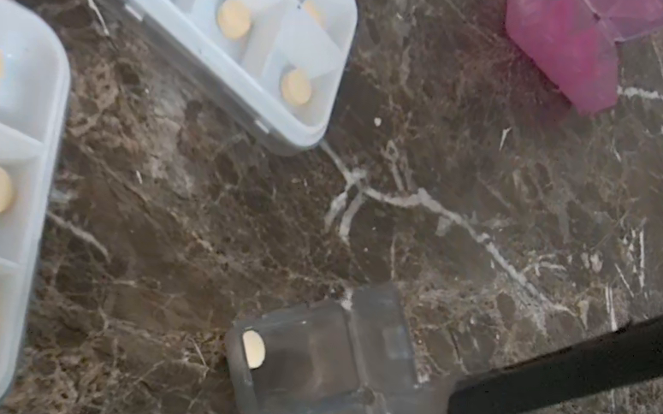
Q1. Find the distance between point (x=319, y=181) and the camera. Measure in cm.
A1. approximately 22.6 cm

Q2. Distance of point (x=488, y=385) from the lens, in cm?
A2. approximately 16.4 cm

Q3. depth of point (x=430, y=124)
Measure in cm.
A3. approximately 28.7 cm

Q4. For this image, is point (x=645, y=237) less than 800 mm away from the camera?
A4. yes

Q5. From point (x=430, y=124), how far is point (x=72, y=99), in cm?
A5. approximately 17.2 cm

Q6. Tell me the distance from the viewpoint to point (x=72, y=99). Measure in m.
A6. approximately 0.158 m

